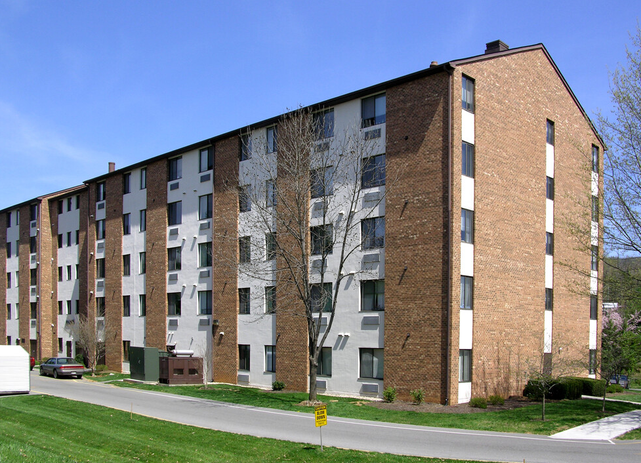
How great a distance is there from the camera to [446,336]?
22711 millimetres

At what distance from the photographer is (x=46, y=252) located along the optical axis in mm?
50429

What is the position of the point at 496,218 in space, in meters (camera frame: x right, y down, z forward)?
(7.63, -0.58, 25.70)

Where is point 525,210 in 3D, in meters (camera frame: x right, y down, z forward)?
(9.52, -0.96, 27.56)

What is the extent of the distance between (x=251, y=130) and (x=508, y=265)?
14.8 m

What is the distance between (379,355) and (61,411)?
1253 centimetres

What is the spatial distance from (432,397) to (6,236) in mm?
49461

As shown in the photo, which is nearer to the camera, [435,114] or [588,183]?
[435,114]

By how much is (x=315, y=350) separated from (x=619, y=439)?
10.8 meters

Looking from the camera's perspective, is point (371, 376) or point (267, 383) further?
point (267, 383)

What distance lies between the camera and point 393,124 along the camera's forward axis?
997 inches

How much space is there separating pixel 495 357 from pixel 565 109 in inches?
580

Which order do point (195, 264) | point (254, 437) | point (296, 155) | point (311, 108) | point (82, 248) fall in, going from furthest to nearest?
point (82, 248) > point (195, 264) > point (311, 108) > point (296, 155) > point (254, 437)

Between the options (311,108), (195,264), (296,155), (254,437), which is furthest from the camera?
(195,264)

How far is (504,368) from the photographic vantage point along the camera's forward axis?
2548 centimetres

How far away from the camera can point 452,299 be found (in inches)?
899

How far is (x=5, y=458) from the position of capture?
10.8 m

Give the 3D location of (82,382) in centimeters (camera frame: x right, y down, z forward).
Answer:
(-1403, 887, 3485)

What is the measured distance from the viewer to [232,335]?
32.4 metres

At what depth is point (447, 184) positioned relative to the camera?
23.4 metres

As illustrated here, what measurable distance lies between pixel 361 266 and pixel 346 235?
12.2 feet

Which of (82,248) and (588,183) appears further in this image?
(82,248)

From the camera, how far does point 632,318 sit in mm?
32404
